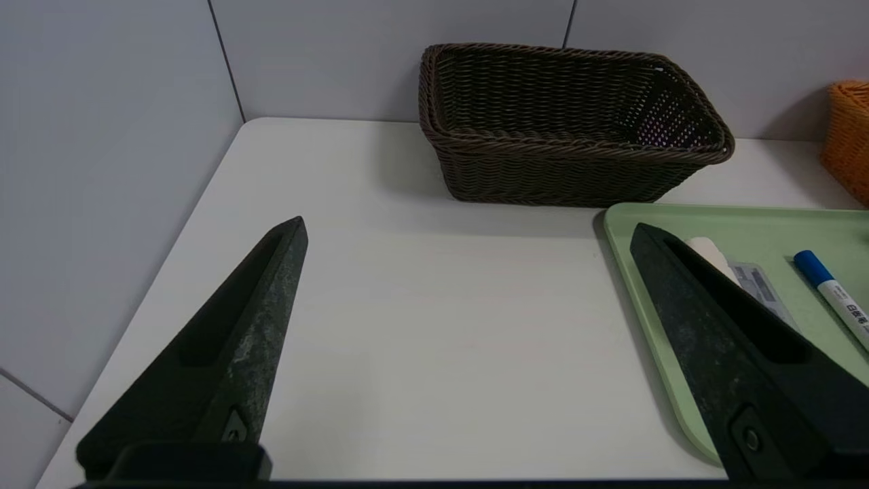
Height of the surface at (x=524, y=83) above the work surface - 2.8 inches.
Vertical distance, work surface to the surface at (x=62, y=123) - 5.8 inches.
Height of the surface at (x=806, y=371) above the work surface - 9.7 inches.
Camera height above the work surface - 12.2 inches.
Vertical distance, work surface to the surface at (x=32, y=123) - 6.3 inches.
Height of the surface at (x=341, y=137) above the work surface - 0.0 inches.
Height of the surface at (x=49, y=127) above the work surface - 6.0 inches.
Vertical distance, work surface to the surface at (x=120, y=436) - 9.7 inches.
